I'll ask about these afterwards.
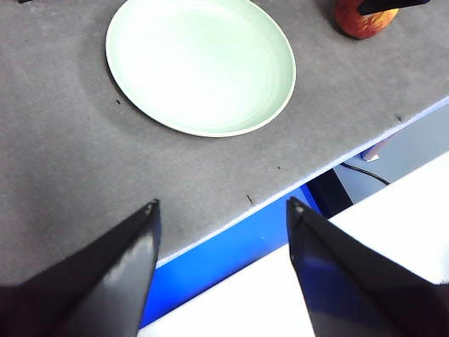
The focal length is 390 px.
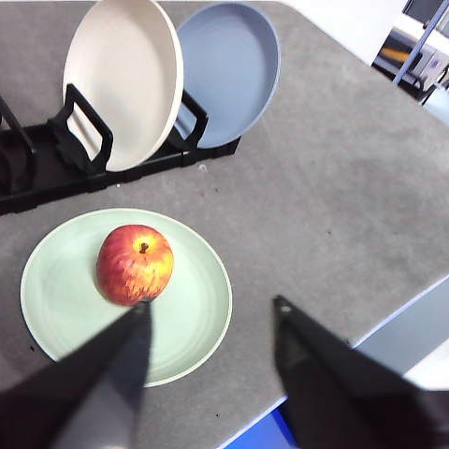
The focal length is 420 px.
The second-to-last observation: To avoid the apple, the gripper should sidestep left.
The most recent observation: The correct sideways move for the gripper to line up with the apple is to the left.
